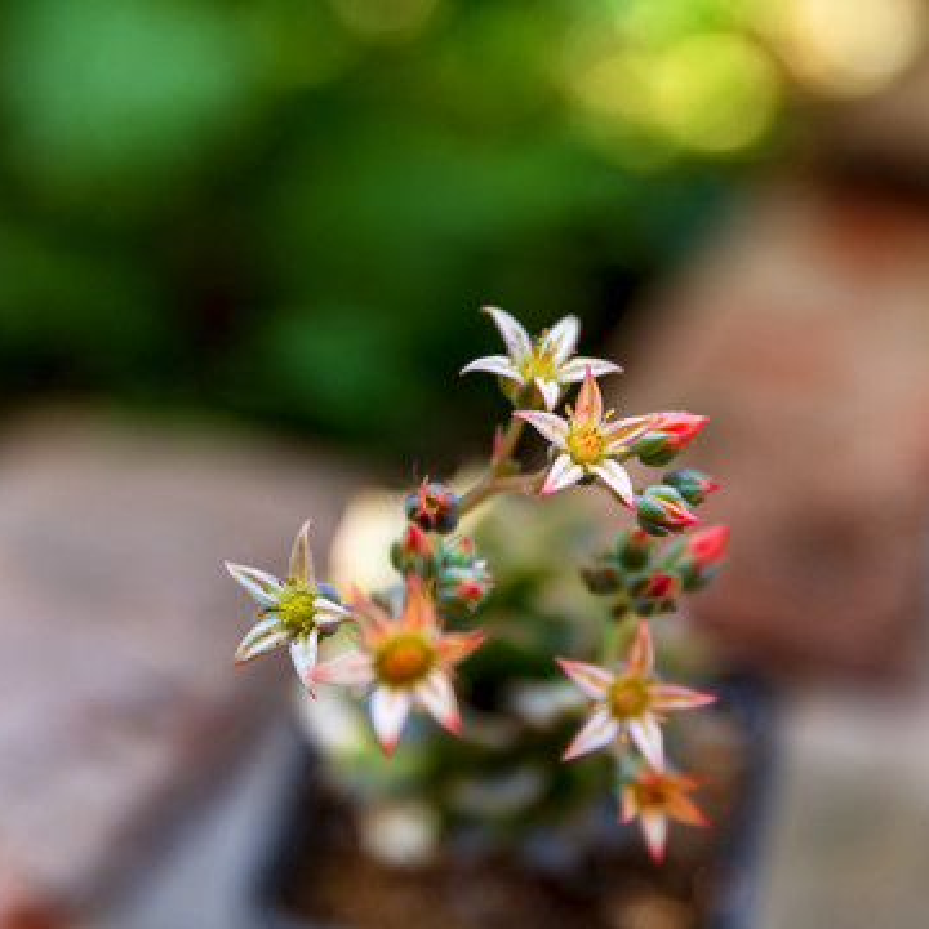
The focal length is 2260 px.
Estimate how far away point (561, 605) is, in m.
0.26
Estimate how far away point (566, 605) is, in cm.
26.0
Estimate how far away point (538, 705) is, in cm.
24.9
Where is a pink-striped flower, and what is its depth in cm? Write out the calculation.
Pixel: (403, 664)
Opposite edges: (390, 752), (411, 576)
Size in the image = √((411 - 390)² + (752 - 576)²) = 177 px
Physical size ≈ 1.6 cm
Distance from the camera = focal length × physical size / size in the image = 2260 × 1.6 / 177 = 20.4 cm
